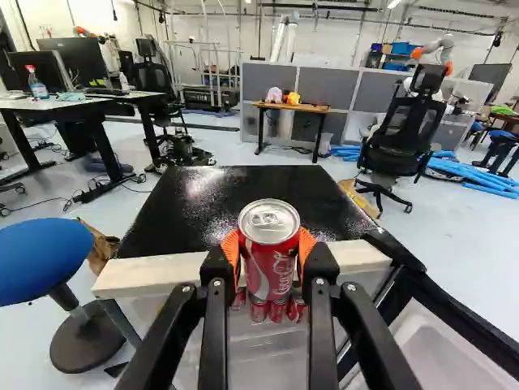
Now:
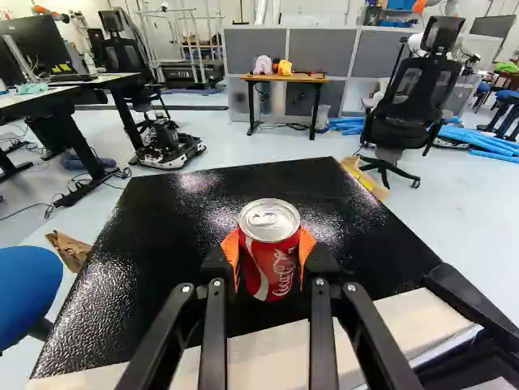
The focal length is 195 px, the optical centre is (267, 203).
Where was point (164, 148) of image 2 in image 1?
[178, 159]
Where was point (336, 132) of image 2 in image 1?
[338, 158]
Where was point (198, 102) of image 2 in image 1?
[213, 123]
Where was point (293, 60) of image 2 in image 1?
[301, 93]
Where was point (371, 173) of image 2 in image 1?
[366, 196]
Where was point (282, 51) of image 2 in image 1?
[292, 85]
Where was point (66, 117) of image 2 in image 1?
[96, 124]
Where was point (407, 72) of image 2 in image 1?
[398, 109]
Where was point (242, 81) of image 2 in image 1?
[255, 107]
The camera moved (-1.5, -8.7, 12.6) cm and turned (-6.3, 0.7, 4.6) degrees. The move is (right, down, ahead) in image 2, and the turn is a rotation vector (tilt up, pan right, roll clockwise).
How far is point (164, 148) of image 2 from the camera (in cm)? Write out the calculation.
Same point in image 1: (178, 159)
Lens distortion: small
Corrected for the turn = (178, 159) rotated by (6.3, -0.7, -4.6) degrees = (168, 143)
Parallax in y = 143 - 148 = -5 px, too small to triangulate
Depth ≈ 193.9 cm
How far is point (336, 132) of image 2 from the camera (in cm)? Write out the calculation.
Same point in image 1: (338, 158)
Lens distortion: small
Corrected for the turn = (338, 158) rotated by (6.3, -0.7, -4.6) degrees = (333, 129)
Parallax in x = 333 - 336 = -3 px, too small to triangulate
Depth ≈ 272.5 cm
